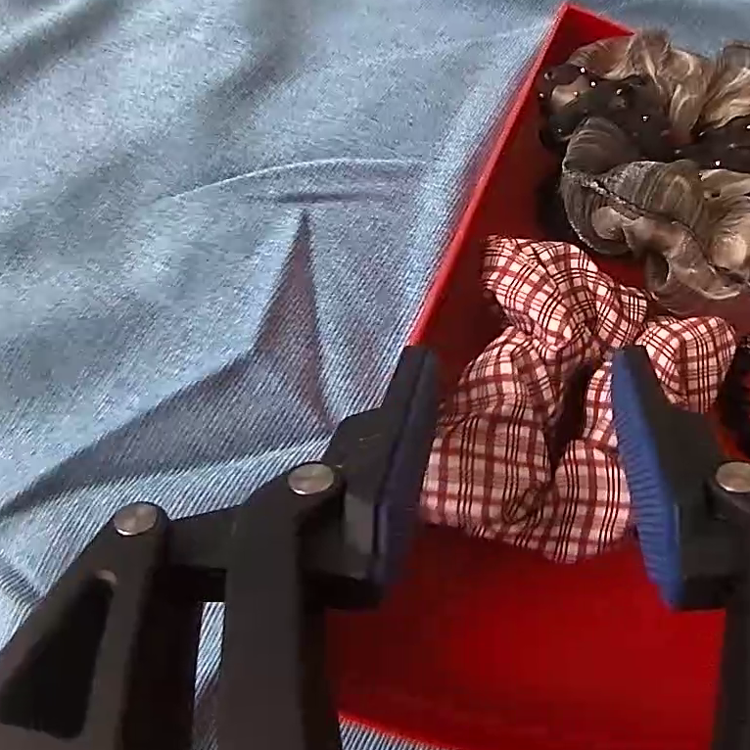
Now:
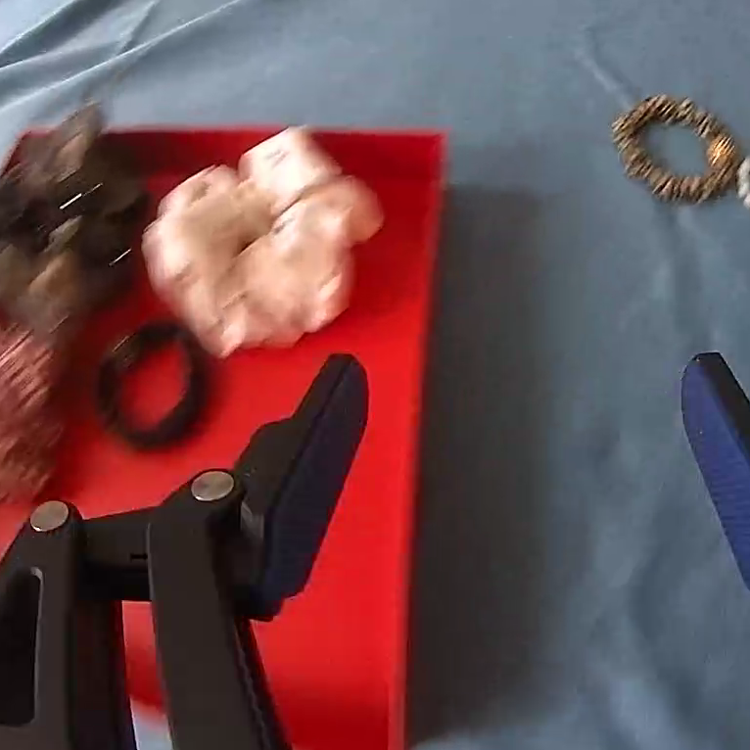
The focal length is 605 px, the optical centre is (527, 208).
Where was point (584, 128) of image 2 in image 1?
out of view
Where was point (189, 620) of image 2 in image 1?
on the gripper
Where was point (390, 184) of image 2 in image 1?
out of view
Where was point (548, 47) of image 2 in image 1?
out of view
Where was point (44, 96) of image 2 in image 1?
out of view
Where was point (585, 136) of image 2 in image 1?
out of view
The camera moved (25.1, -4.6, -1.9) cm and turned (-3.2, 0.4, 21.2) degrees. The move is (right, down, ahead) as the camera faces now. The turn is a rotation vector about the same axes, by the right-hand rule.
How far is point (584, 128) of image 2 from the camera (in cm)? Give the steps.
Same point in image 1: out of view, so can't triangulate
Depth by eye ≈ 29.6 cm
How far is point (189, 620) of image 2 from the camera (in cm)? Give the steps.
Same point in image 1: it moves with the camera, so can't triangulate
Depth by eye ≈ 4.9 cm
